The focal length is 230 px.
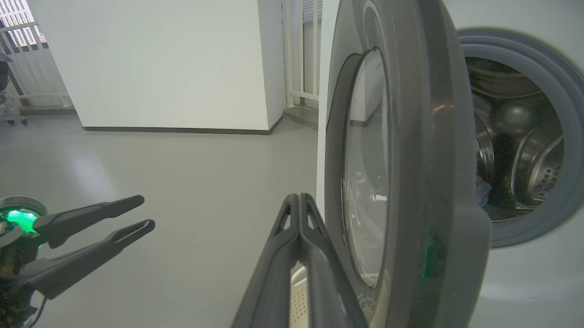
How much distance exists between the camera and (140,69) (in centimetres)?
152.0

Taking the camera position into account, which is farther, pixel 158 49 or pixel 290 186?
pixel 158 49

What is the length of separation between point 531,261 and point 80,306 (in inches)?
36.30

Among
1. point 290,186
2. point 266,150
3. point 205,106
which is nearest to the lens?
point 290,186

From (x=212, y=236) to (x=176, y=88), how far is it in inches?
48.91

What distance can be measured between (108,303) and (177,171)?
68.6 cm

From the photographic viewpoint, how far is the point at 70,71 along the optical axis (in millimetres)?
1550

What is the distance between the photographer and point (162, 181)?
3.475ft

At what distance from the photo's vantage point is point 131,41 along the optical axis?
1436 millimetres

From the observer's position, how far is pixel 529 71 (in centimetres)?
22.2

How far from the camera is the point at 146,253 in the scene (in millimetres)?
697

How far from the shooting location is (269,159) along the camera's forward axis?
125.7 cm

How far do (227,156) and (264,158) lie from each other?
8.49 inches

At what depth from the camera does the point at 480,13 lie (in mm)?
236

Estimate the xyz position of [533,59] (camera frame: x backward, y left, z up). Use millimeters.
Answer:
(-215, -251, 107)

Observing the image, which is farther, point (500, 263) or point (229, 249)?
point (229, 249)

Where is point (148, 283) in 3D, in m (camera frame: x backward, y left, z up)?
(-0.607, 0.389, -0.334)

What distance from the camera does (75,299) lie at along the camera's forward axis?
22.05 inches

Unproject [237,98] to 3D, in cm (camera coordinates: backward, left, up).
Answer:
(-153.4, 36.0, 44.4)

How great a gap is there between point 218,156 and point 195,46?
0.758 m

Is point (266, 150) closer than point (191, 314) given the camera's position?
No

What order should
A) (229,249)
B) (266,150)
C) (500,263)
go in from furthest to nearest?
(266,150) > (229,249) > (500,263)

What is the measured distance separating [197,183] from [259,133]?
69.0 centimetres
